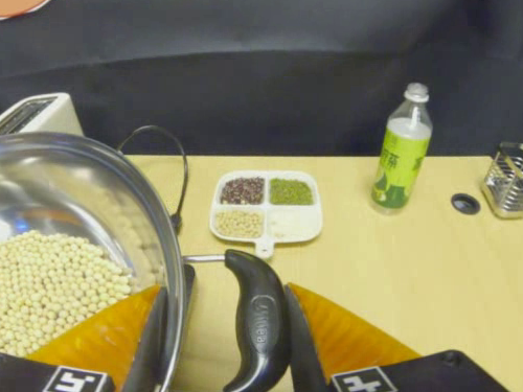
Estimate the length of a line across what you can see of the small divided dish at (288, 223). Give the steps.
Real size ≈ 16.1 cm
Edge pixels: (209, 214), (321, 214)
Apparent size = 321 - 209 = 112 px
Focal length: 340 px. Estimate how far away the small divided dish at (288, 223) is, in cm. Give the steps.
Depth = focal length * real size / apparent size = 340 * 16.1 / 112 = 48.9 cm
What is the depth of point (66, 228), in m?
0.227
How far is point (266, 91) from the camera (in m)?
0.660
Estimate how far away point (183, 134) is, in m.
0.733
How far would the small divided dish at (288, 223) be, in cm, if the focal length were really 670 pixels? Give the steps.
Depth = focal length * real size / apparent size = 670 * 16.1 / 112 = 96.3 cm
